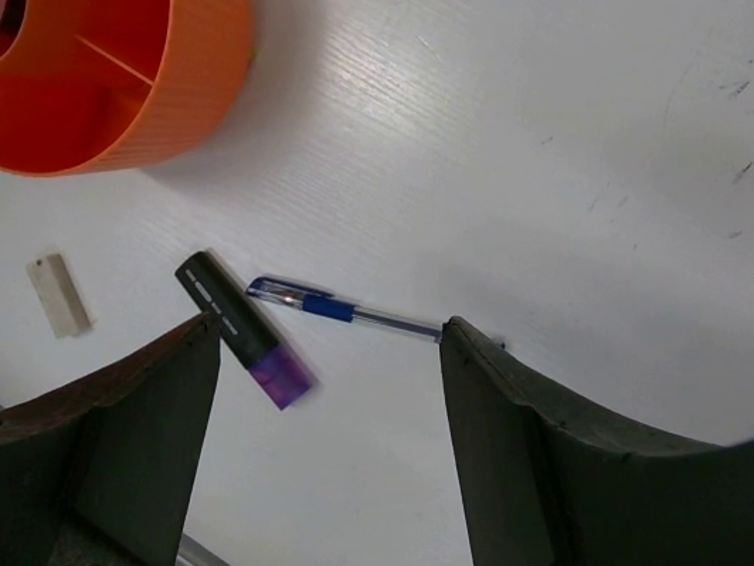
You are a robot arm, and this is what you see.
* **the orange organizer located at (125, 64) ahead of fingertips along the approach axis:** 12 cm
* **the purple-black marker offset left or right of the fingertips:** left 5 cm
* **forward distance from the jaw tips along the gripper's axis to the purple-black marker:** 9 cm
